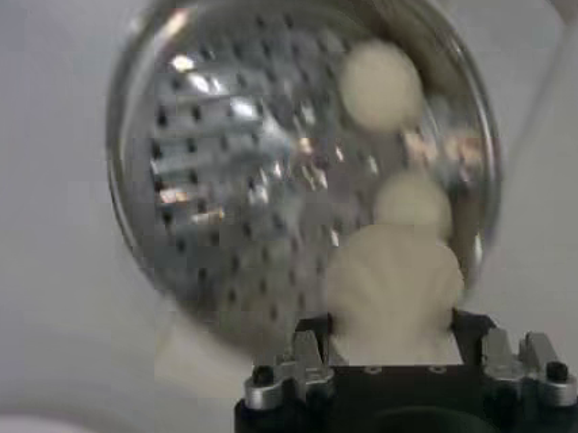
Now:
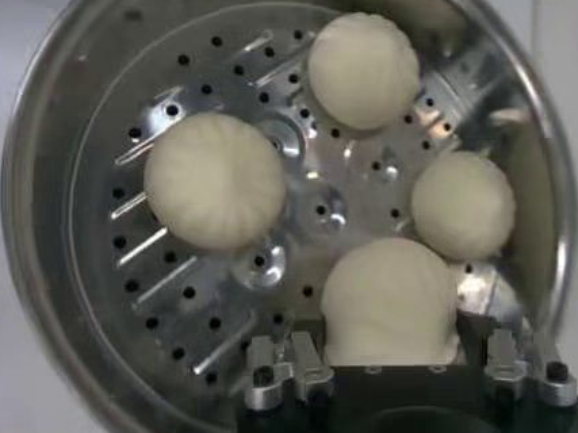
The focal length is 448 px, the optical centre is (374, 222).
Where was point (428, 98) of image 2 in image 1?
[417, 124]
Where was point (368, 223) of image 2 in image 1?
[340, 195]
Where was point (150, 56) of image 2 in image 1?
[239, 10]
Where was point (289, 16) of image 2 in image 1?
[344, 28]
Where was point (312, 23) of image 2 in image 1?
[354, 37]
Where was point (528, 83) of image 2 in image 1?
[491, 144]
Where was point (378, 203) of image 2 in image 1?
[353, 184]
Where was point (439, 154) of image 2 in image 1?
[410, 170]
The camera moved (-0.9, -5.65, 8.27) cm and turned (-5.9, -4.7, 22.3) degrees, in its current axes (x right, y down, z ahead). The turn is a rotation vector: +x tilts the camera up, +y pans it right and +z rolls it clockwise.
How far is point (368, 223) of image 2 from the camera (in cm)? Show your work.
Same point in image 1: (340, 195)
Lens distortion: small
With the camera's turn undone = (340, 195) rotated by (5.9, 4.7, -22.3) degrees = (359, 158)
Parallax in y = 158 - 223 = -65 px
Pixels from centre = 158 - 222 = -64 px
Depth = (focal length · move down - pixels from centre · move ahead) / parallax = (448 · (-5.65) - (-64) · 8.27) / (-65) = (-2531.2 - (-529.28)) / (-65) = -2001.92 / (-65) = 30.8 cm
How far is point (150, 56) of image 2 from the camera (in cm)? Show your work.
Same point in image 1: (239, 10)
Lens distortion: small
With the camera's turn undone = (239, 10) rotated by (5.9, 4.7, -22.3) degrees = (192, 22)
Parallax in x = 192 - 150 = 42 px
Pixels from centre = 192 - 374 = -182 px
Depth = (focal length · move right - pixels from centre · move ahead) / parallax = (448 · (-0.9) - (-182) · 8.27) / 42 = (-403.2 - (-1505.14)) / 42 = 1101.94 / 42 = 26.2 cm
